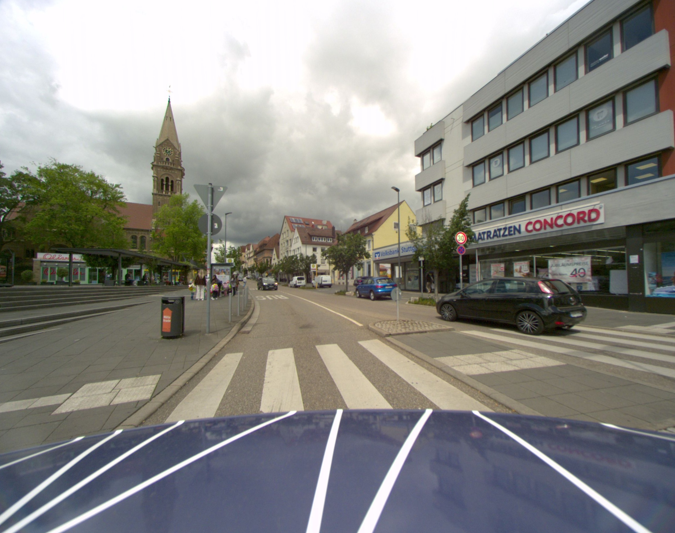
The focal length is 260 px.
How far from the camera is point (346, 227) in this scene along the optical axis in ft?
184

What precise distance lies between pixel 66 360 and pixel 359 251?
19657 millimetres

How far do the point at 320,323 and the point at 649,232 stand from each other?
13.6 m

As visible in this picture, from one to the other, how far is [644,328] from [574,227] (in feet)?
20.0

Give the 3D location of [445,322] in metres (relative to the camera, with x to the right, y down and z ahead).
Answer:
(3.81, 1.99, 9.17)

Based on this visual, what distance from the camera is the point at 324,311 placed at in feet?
42.0

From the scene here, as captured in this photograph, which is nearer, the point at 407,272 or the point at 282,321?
the point at 282,321

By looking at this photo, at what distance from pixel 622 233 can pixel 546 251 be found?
273 centimetres

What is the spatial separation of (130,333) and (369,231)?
36235 mm

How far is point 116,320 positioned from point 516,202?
2362cm

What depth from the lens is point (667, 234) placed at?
958 cm

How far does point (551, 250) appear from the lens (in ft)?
42.7

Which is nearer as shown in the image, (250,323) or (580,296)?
(580,296)

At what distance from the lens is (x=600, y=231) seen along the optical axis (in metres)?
11.1

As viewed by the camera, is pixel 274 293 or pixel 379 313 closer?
pixel 379 313

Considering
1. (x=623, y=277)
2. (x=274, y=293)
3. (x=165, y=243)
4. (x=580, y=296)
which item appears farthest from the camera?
(x=165, y=243)

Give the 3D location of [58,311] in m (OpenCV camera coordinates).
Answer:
(-10.34, 1.69, 9.83)

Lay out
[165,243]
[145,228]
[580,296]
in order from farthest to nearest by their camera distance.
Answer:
[145,228] > [165,243] > [580,296]

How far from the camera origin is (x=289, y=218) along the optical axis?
70969 millimetres

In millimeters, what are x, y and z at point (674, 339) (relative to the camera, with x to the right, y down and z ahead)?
(7971, 1735, 6091)

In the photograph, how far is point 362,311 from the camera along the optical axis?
12.5 m

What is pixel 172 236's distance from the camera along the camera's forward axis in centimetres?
5018

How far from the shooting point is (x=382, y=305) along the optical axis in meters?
15.7
